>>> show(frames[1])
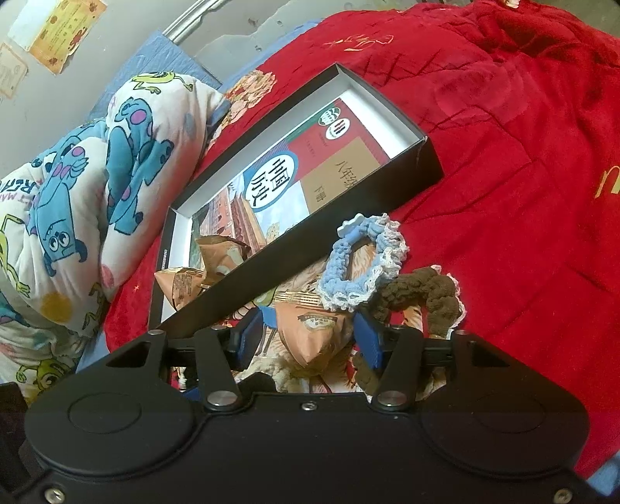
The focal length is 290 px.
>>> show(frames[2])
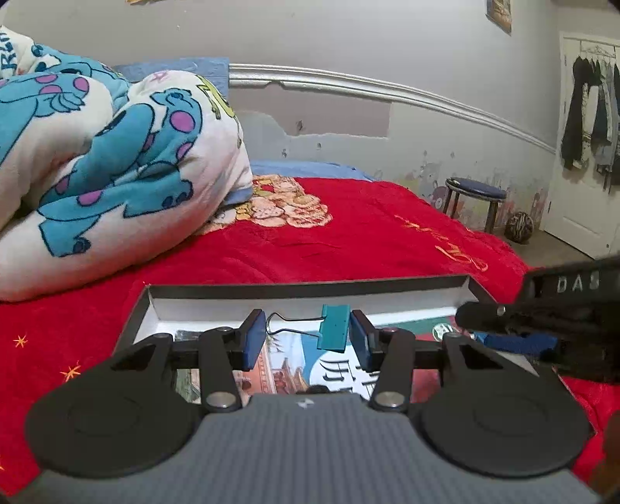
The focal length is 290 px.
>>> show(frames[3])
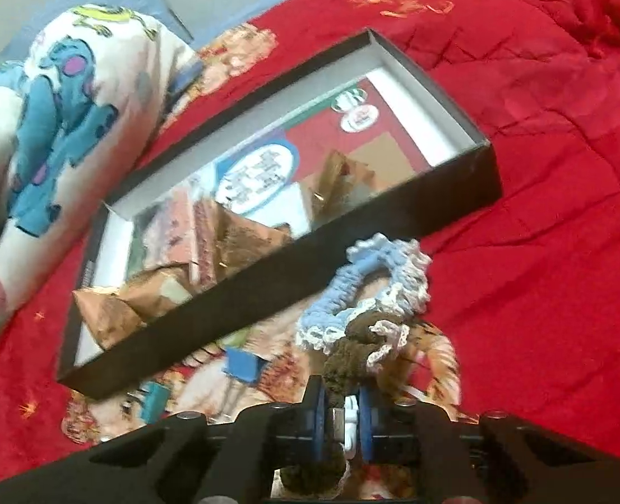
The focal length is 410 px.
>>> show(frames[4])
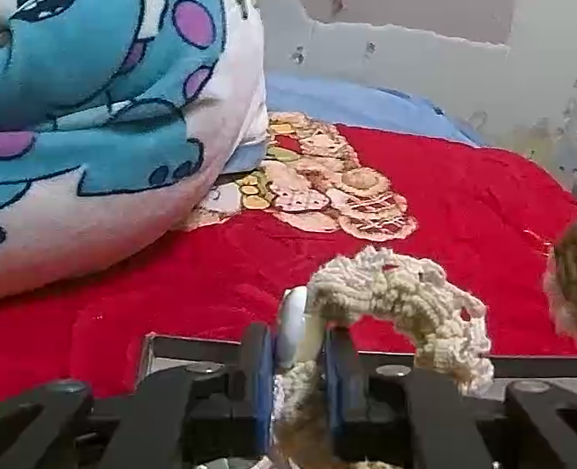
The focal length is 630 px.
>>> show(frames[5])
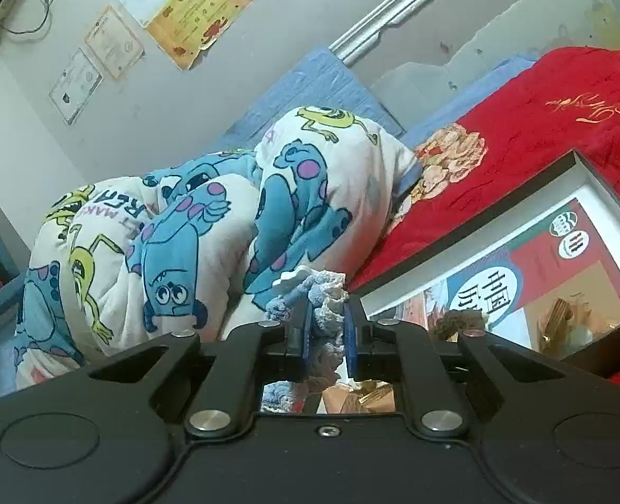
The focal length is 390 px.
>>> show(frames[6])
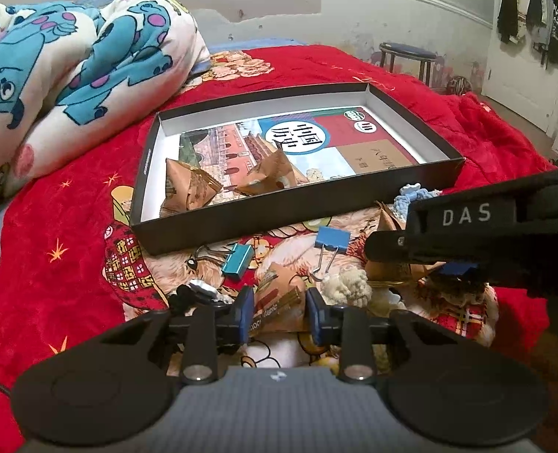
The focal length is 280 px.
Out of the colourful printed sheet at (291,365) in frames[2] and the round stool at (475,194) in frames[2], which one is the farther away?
Probably the round stool.
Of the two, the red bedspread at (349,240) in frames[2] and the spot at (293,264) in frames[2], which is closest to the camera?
The spot at (293,264) in frames[2] is nearer.
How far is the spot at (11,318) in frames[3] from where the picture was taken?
The camera is 0.482 meters from the spot at (11,318) in frames[3].
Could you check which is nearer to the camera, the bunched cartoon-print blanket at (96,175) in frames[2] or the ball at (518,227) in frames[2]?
Closer: the bunched cartoon-print blanket
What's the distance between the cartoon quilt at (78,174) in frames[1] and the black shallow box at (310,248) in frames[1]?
Approximately 0.540 meters.
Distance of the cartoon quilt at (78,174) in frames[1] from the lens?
The depth is 0.437 meters.
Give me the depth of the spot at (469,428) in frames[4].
Somewhere near 0.082 meters.
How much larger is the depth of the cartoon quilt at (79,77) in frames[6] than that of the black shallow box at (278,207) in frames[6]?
0.102 meters farther.
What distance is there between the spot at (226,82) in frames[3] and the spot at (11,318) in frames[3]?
About 0.454 meters apart.
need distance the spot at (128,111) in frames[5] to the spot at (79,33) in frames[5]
My estimate is 0.451 meters.
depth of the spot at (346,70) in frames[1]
The spot at (346,70) in frames[1] sits about 0.279 meters away.
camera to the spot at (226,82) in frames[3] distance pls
Looks like 0.552 meters.
